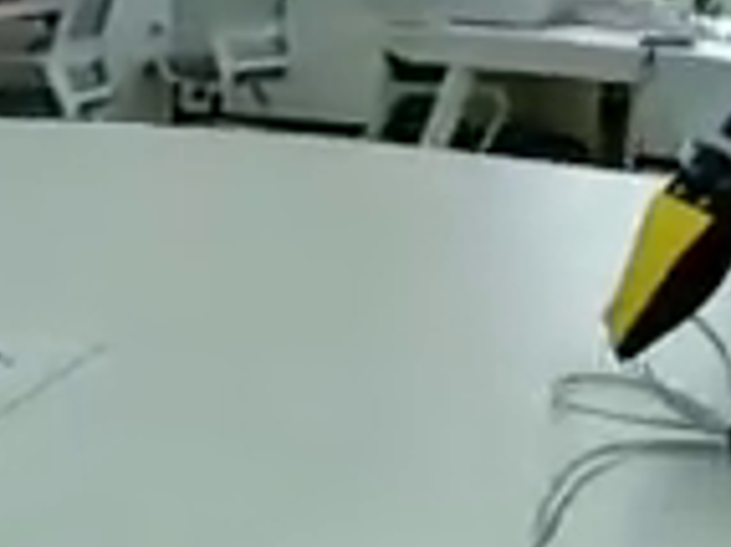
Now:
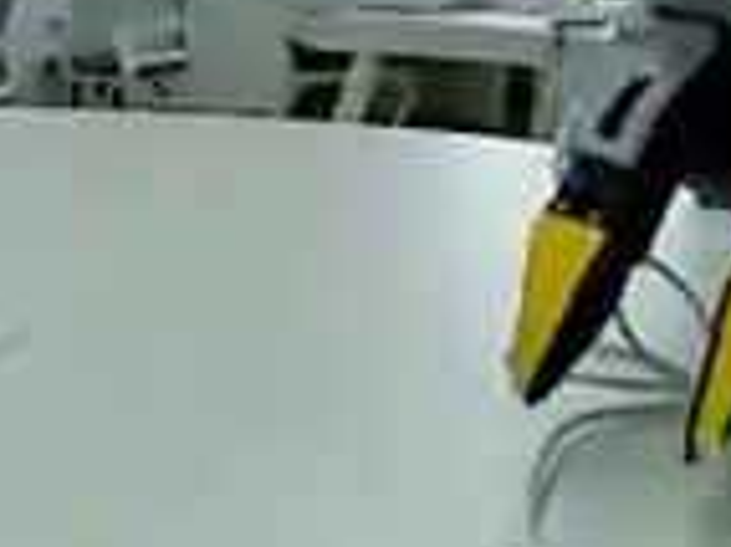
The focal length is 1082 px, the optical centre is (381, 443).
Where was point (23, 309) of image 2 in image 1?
[95, 327]
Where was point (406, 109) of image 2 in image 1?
[498, 123]
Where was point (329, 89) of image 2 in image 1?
[423, 101]
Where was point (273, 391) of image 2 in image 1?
[318, 413]
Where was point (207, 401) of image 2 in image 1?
[256, 421]
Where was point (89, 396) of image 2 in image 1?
[149, 413]
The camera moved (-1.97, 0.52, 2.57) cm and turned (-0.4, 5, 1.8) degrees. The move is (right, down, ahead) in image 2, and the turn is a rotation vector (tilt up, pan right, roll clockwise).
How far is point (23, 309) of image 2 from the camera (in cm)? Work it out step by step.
Same point in image 1: (95, 327)
Lens distortion: too large to triangulate
Depth ≈ 39.7 cm
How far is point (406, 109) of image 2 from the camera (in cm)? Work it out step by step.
Same point in image 1: (498, 123)
Lens distortion: too large to triangulate
Depth ≈ 238.1 cm
